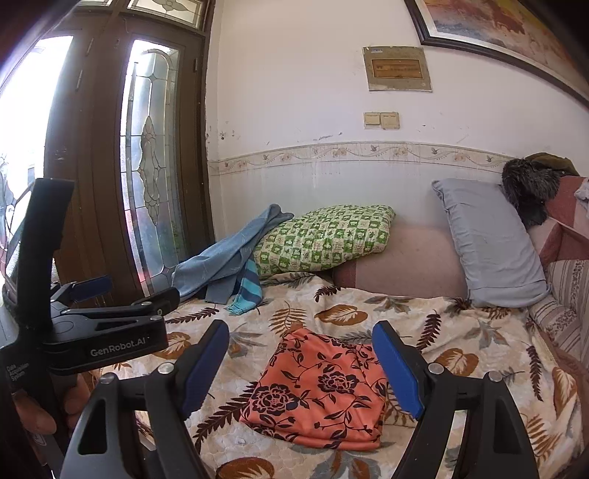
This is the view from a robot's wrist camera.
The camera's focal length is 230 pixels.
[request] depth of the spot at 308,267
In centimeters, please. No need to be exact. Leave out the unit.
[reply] 82
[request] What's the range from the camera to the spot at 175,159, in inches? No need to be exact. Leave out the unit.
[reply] 41
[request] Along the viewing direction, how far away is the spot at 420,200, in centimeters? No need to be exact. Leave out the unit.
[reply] 93
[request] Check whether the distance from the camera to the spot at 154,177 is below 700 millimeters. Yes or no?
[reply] no
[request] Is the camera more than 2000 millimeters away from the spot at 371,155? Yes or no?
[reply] no
